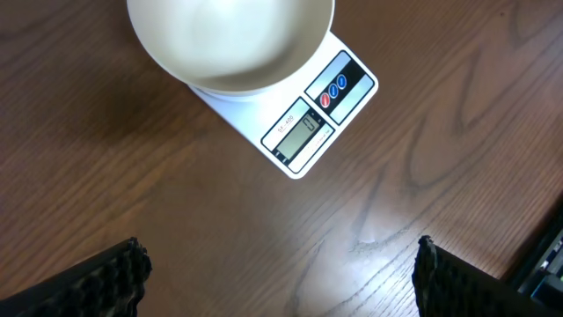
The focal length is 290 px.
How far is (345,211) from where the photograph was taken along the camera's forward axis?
332mm

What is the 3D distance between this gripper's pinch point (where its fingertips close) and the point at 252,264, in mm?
243

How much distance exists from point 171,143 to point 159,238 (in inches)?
4.12

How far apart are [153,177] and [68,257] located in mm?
123

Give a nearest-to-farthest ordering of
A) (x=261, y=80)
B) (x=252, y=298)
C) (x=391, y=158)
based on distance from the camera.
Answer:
(x=261, y=80) → (x=252, y=298) → (x=391, y=158)

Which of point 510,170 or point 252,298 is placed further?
point 510,170

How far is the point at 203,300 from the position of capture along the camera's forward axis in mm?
314

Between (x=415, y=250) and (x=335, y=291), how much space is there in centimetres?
10.7

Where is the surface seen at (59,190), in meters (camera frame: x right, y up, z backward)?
(-0.243, -0.035, -0.307)

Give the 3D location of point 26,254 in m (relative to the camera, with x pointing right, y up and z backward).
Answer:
(-0.273, -0.102, -0.301)

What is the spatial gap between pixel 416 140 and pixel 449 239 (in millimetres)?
125

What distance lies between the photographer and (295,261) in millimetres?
324

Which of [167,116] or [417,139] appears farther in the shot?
[417,139]

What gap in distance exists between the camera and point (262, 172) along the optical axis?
1.070ft

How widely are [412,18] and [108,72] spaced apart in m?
0.366

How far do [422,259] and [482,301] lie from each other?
2.7 cm

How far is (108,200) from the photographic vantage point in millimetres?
311

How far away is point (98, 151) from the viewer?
1.025 feet

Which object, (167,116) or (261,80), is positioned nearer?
(261,80)

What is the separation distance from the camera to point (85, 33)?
318 millimetres

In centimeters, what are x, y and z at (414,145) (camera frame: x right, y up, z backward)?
(15.8, 1.6, -34.3)

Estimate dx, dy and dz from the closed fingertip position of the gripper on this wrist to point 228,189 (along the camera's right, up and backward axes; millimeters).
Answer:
(-61, -1, -227)

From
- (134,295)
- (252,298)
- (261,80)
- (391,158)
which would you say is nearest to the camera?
(134,295)

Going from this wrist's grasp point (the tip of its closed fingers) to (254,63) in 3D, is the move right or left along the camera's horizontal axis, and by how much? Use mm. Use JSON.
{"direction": "left", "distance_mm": 28}

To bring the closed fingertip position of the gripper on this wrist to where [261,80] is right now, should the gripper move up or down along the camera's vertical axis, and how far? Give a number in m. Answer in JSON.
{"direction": "up", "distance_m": 0.110}

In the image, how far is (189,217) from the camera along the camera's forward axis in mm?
317

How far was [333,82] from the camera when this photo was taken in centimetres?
31.9
